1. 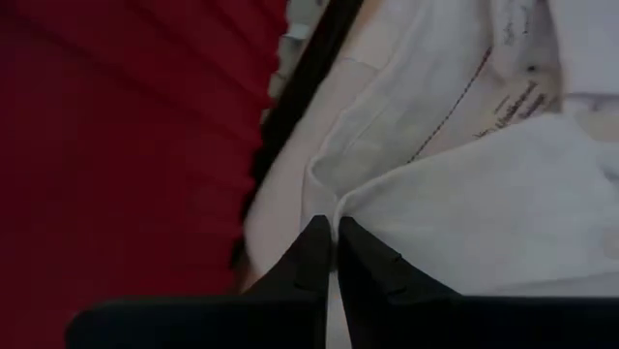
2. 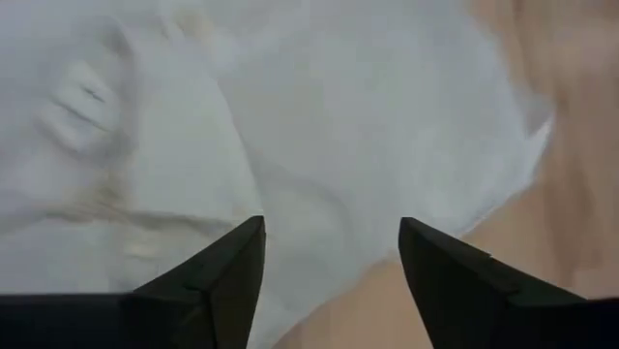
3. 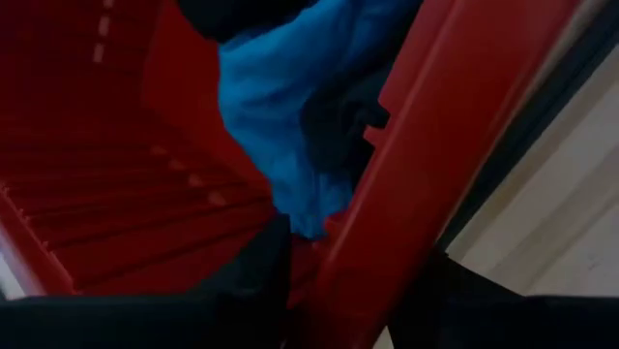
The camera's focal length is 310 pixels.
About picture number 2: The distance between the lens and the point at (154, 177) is 0.198 metres.
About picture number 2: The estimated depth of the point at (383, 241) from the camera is 0.233 metres.
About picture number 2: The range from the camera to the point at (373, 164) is 0.244 metres.
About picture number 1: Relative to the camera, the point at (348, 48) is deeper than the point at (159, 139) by 0.082 metres.
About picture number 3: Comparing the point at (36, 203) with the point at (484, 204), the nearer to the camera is the point at (36, 203).
